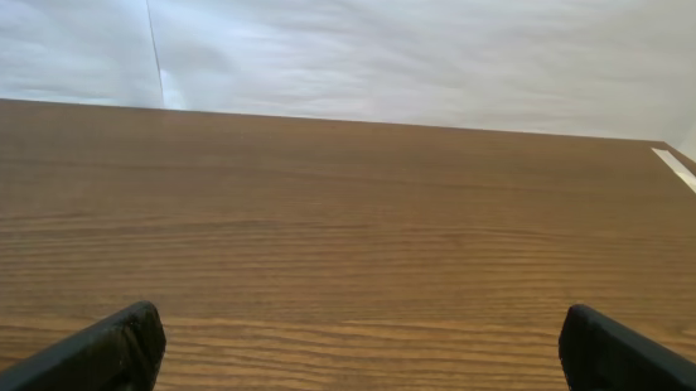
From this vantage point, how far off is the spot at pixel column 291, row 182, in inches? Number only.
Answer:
18.7
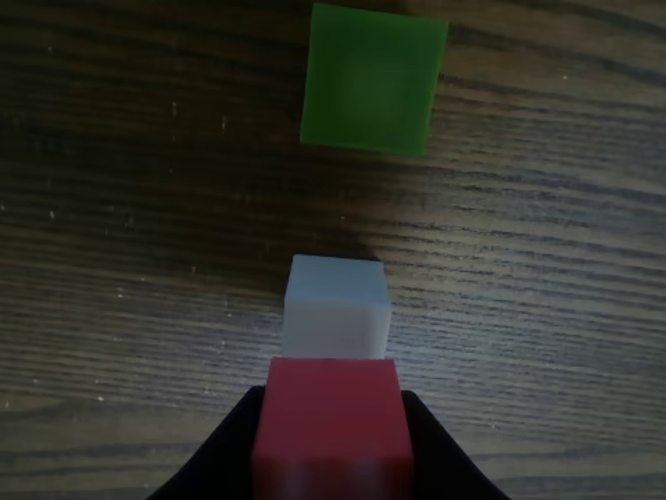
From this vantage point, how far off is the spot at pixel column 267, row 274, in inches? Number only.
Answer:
5.2
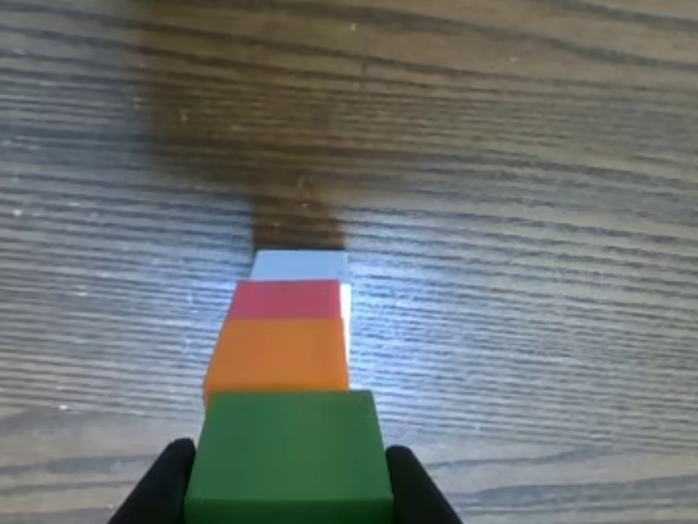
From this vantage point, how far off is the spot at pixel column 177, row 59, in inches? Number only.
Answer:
6.4
